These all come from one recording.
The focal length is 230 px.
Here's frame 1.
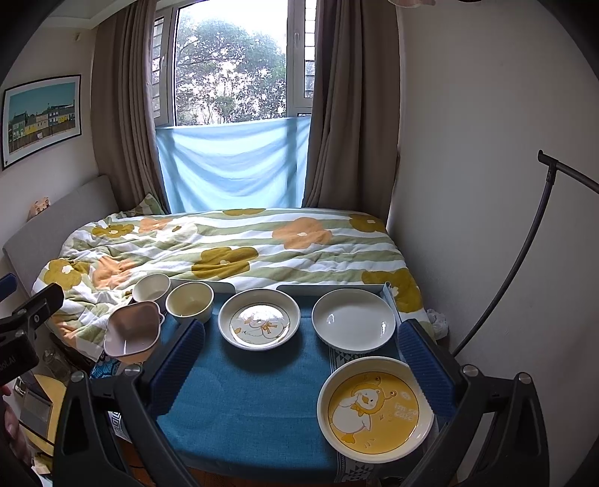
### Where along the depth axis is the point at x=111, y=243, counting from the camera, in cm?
98.2

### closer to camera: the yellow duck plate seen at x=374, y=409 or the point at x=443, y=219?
yellow duck plate seen at x=374, y=409

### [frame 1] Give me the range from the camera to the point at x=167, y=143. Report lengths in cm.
138.2

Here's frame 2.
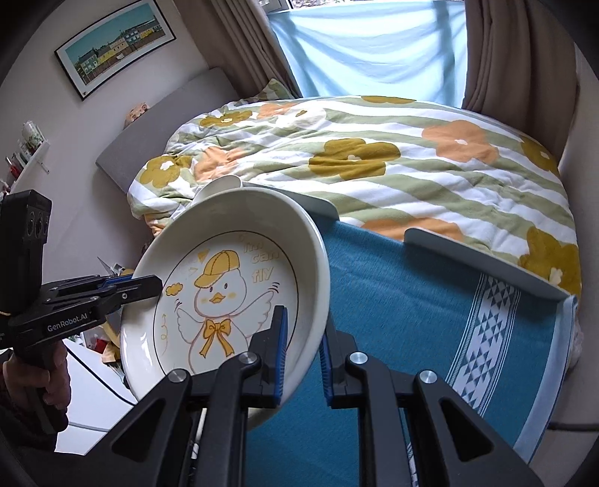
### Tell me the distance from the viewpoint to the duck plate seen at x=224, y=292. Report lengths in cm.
15.9

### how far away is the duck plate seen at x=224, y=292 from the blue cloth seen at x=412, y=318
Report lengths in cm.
20.5

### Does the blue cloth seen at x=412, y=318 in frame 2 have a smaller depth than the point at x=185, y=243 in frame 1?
yes

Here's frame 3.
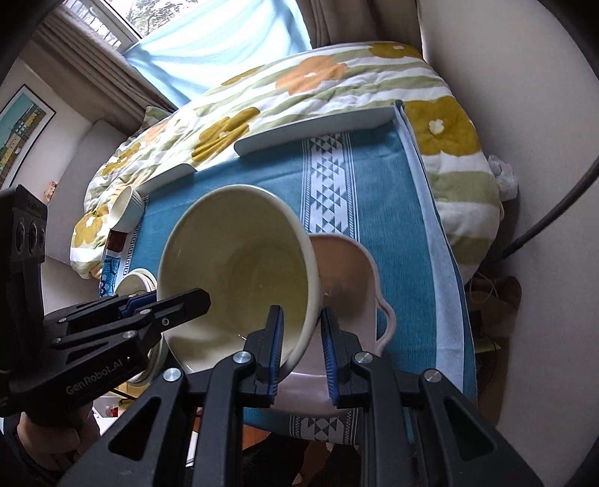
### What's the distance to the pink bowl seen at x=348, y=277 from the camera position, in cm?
19.4

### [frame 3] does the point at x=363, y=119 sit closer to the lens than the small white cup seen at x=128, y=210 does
yes

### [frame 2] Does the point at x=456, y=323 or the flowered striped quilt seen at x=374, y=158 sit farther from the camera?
flowered striped quilt seen at x=374, y=158

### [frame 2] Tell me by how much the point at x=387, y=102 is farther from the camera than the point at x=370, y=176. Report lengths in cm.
18.4

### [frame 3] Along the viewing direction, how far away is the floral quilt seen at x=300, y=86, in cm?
69.1

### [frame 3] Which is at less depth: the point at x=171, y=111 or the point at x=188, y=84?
point at x=188, y=84

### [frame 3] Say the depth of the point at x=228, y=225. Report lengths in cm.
14.9

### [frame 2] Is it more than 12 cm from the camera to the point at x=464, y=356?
yes

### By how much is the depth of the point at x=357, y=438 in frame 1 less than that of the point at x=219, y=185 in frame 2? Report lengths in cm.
16.1

